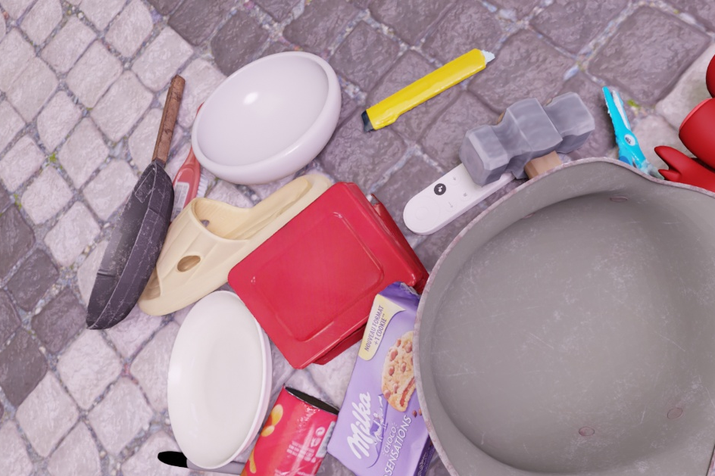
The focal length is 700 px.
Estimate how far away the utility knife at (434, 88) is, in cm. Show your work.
Opposite edges: (363, 125), (490, 52)
True span across the line of sight: about 15.7 cm
Span in pixels = sqrt((490 - 363)^2 + (125 - 52)^2) = 146 px
Depth = focal length * true span / span in pixels = 700 * 15.7 / 146 = 75.3 cm
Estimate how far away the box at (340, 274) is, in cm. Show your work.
Opposite edges: (261, 326), (394, 221)
True span across the line of sight: about 16.7 cm
Span in pixels = sqrt((394 - 261)^2 + (326 - 221)^2) = 169 px
Depth = focal length * true span / span in pixels = 700 * 16.7 / 169 = 69.2 cm
